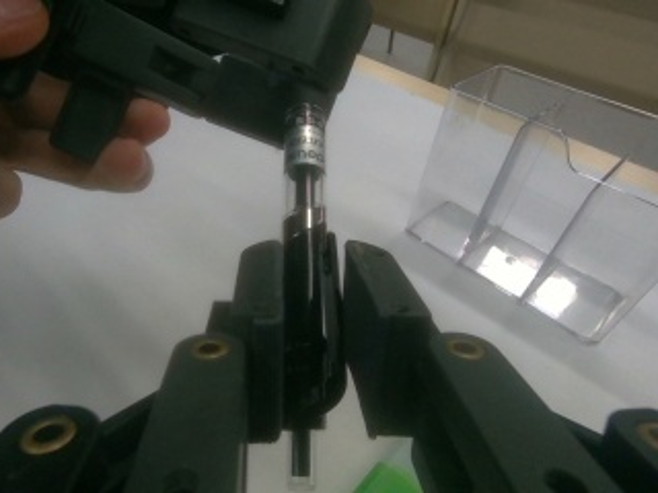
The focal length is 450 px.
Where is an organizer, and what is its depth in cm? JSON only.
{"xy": [562, 202], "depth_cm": 21.8}
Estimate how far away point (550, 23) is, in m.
1.41
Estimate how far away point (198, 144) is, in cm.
36.9
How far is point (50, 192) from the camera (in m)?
0.31
